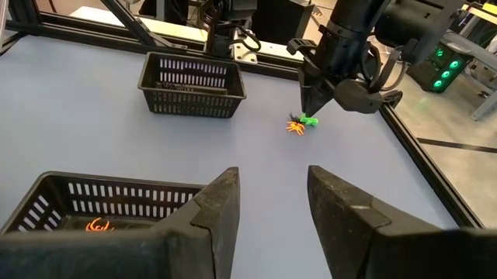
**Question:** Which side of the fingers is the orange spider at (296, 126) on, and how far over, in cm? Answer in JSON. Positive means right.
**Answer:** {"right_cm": 7.4}

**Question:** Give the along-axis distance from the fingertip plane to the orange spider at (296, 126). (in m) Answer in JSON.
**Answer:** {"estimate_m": 0.326}

